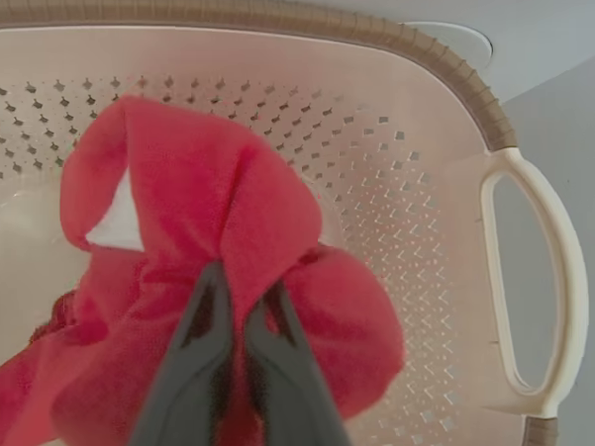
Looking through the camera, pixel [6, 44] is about 0.170 metres away.
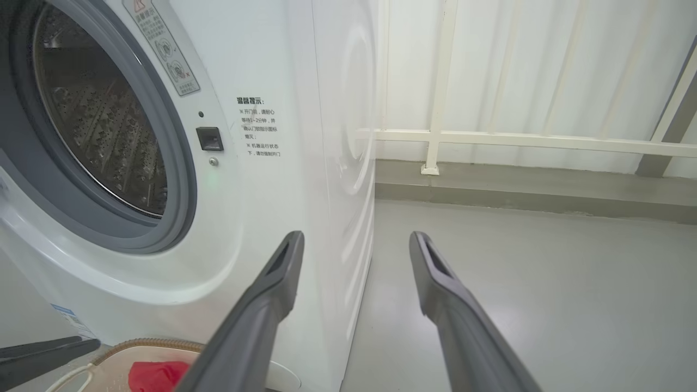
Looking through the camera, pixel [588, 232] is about 0.796 metres away.
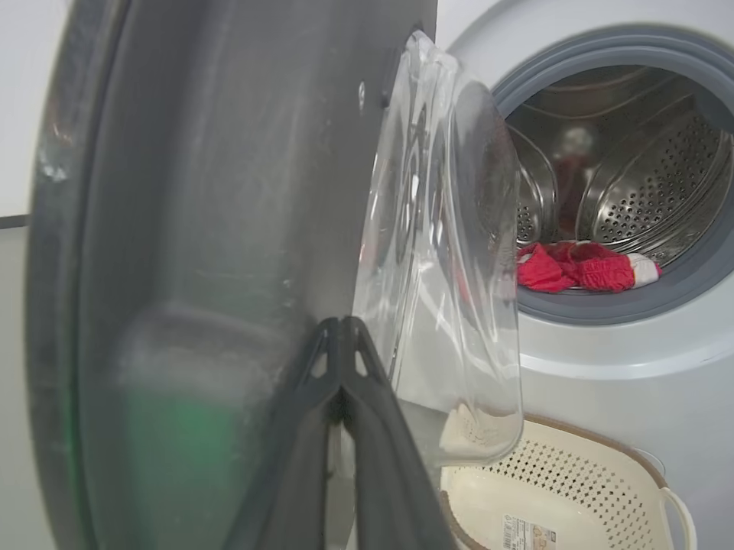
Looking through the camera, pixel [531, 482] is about 0.609 metres away.
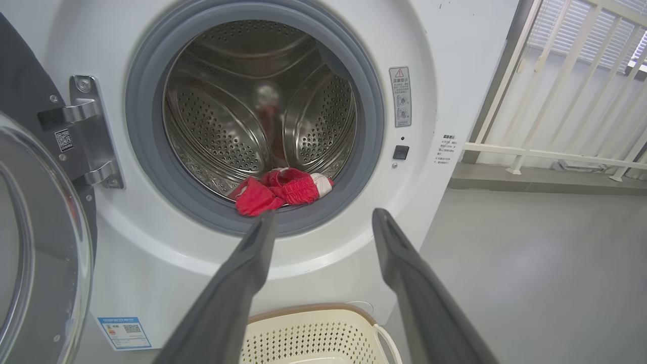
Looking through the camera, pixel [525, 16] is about 1.085 metres away.
